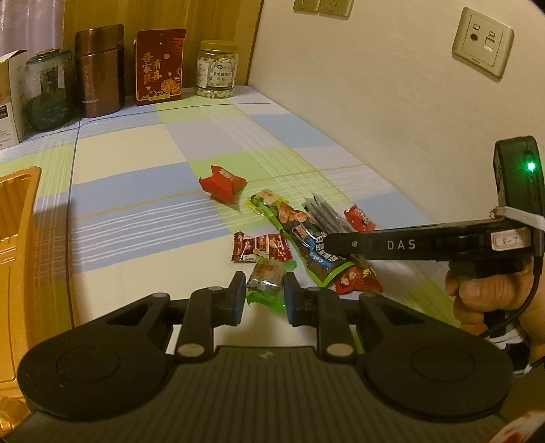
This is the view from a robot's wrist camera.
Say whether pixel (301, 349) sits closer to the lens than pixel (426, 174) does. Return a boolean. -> True
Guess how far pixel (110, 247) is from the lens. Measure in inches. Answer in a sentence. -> The z-distance from the camera to pixel (110, 247) is 8.5 inches.
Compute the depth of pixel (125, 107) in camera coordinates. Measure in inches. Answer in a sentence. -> The distance between the camera and pixel (125, 107) comes out to 18.3 inches.
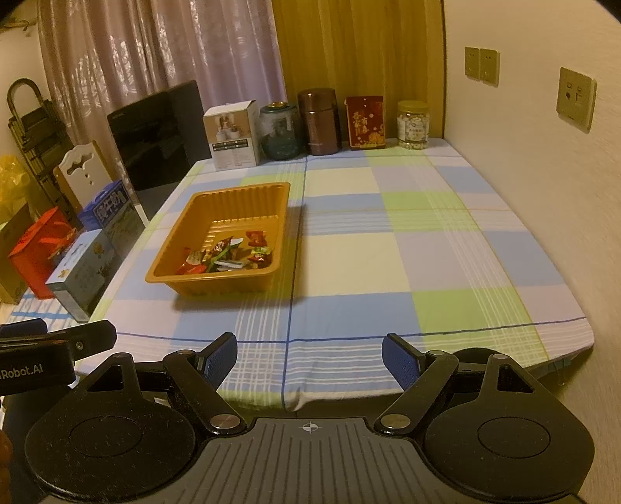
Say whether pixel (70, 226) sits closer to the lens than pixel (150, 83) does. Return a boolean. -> True
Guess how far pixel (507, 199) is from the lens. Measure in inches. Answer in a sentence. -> The z-distance from the camera to pixel (507, 199) is 21.2 inches.
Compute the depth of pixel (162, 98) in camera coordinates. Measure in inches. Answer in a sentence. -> The distance between the camera and pixel (162, 98) comes out to 31.9 inches.
